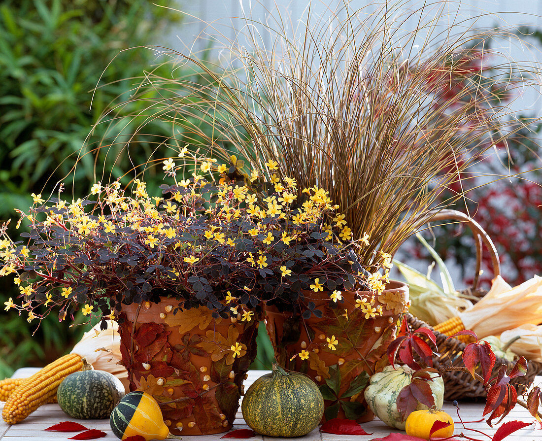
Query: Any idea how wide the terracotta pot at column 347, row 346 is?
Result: 7.4 in
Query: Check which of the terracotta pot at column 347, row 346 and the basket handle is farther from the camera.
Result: the basket handle
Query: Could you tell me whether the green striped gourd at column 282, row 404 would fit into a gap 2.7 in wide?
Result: no
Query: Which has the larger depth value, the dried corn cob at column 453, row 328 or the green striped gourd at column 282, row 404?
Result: the dried corn cob
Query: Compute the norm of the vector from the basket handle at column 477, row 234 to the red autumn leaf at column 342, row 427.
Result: 17.0 in
